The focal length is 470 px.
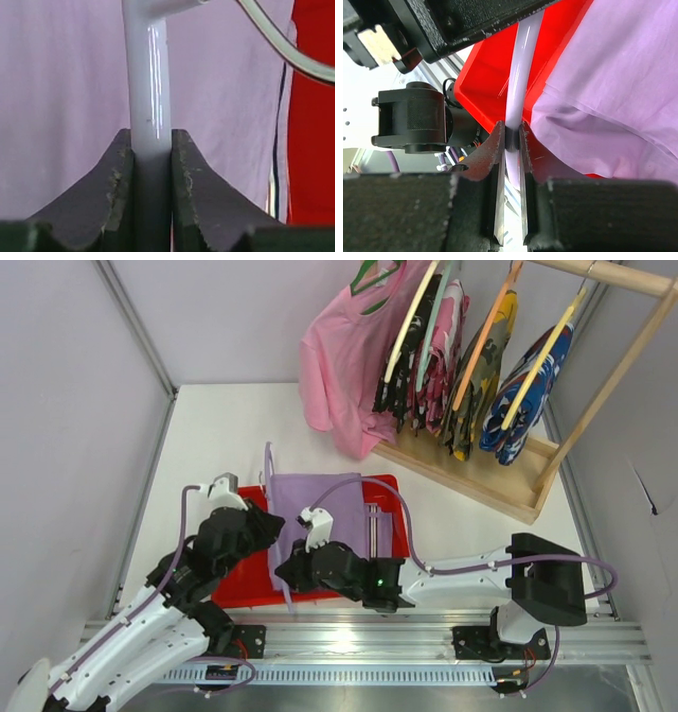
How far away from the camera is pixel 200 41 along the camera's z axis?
11.02 inches

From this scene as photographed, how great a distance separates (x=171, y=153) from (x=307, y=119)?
30.3 centimetres

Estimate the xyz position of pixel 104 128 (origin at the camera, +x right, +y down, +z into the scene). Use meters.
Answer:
(-0.034, 0.000, 0.248)

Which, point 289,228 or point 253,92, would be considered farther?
point 253,92

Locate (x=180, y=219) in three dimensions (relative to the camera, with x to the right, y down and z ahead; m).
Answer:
(0.002, 0.016, 0.084)

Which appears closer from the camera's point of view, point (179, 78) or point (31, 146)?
point (31, 146)

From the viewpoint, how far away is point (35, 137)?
0.217 meters

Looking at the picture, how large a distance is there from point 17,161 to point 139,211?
0.366ft

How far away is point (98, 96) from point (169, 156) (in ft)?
0.420

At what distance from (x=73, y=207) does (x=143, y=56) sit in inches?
1.84

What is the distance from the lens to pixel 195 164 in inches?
4.44

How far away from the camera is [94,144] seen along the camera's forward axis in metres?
0.243

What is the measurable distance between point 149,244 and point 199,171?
25mm

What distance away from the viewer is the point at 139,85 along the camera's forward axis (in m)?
0.119

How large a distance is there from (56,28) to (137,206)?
0.133m

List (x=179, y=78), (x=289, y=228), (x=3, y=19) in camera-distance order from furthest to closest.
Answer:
1. (x=179, y=78)
2. (x=3, y=19)
3. (x=289, y=228)

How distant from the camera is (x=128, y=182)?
0.340 feet

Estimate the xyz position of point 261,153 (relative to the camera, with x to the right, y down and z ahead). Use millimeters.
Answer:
(64, 18, 322)

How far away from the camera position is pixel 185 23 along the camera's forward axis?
0.272 metres

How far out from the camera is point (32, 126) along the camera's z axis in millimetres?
216

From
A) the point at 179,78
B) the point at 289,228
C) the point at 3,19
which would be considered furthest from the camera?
the point at 179,78

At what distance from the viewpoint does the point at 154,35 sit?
118mm
